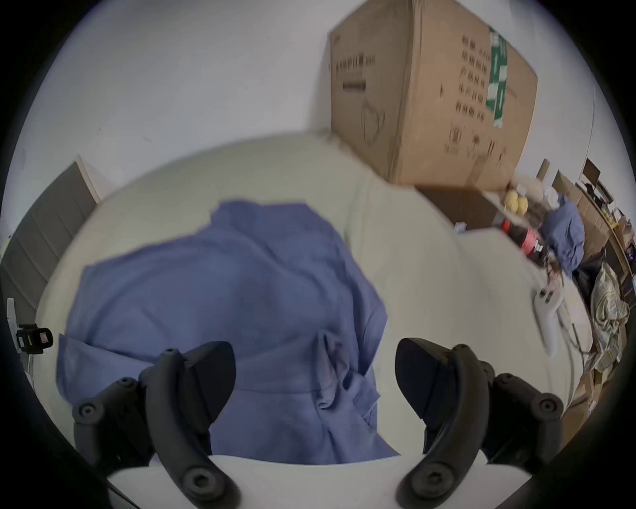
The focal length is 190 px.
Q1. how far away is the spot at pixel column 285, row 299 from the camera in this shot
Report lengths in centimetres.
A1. Estimated at 21.0 centimetres.

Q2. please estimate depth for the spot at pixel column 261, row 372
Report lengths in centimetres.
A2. Estimated at 16.1 centimetres.

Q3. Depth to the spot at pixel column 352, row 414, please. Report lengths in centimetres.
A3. It's 13.0 centimetres away.

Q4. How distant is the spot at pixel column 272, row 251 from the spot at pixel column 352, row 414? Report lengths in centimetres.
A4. Approximately 21.6 centimetres.

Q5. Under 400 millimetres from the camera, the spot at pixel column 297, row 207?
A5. Yes.

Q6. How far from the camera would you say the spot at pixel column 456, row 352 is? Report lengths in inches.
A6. 2.4 inches or so.

